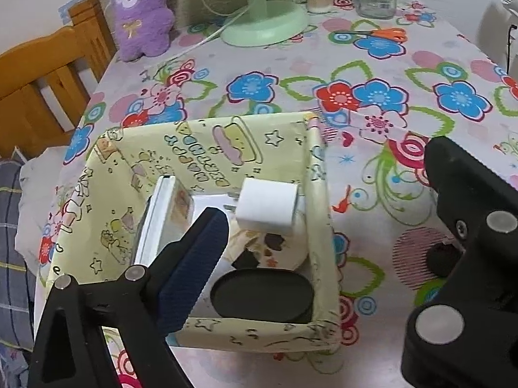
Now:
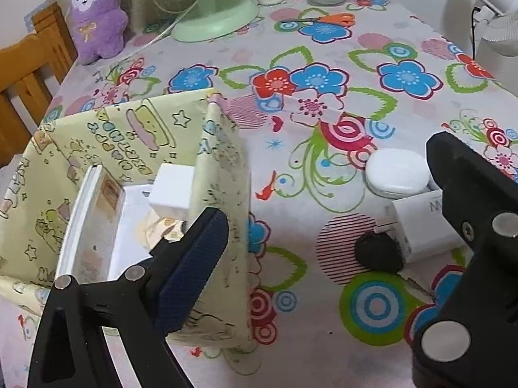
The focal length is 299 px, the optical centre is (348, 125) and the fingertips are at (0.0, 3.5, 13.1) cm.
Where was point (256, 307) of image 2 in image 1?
[339, 312]
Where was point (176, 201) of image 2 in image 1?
[274, 218]
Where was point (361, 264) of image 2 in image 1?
[432, 271]
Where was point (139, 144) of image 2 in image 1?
[222, 158]
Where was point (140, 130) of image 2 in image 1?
[226, 146]
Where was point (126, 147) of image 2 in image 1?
[205, 160]
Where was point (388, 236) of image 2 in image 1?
[455, 248]
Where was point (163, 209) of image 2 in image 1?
[254, 224]
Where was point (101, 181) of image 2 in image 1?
[175, 192]
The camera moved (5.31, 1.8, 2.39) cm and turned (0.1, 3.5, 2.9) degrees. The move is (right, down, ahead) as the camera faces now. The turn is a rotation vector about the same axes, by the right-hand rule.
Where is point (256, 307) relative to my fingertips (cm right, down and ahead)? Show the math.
Match in image 1: (339, 312)
Lens distortion: too large to triangulate
Depth by eye ≈ 17.4 cm
Right of the camera ≈ -6.5 cm
Down from the camera ≈ 12.8 cm
From the fingertips = (right, down, depth) − fingertips = (-6.5, 12.8, 17.4) − (0.0, 3.5, 13.1) = (-6.5, 9.3, 4.3) cm
Would closing now pinch that exact spot? no
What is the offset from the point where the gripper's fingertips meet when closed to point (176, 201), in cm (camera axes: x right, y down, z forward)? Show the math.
Match in image 1: (274, 218)
Lens distortion: too large to triangulate
Depth by eye ≈ 18.6 cm
Right of the camera ≈ -12.5 cm
Down from the camera ≈ 5.6 cm
From the fingertips = (right, down, depth) − fingertips = (-12.5, 5.6, 18.6) − (0.0, 3.5, 13.1) = (-12.5, 2.1, 5.5) cm
Would closing now pinch that exact spot? no
